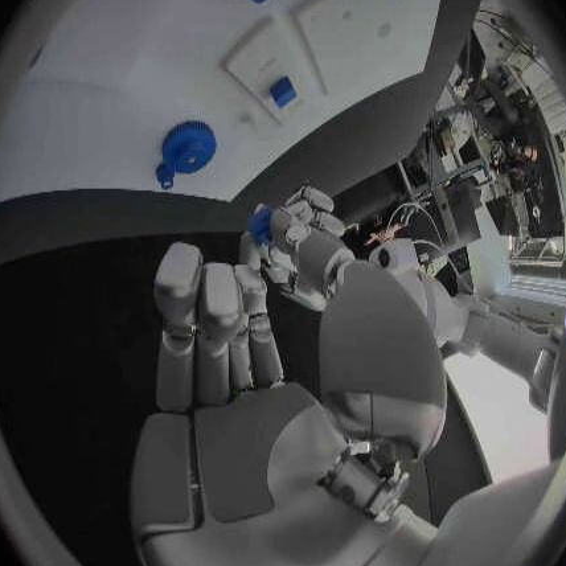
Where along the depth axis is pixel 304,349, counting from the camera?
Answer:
~135.0 cm
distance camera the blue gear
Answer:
~14.7 cm
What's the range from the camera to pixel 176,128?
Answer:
~13.4 cm
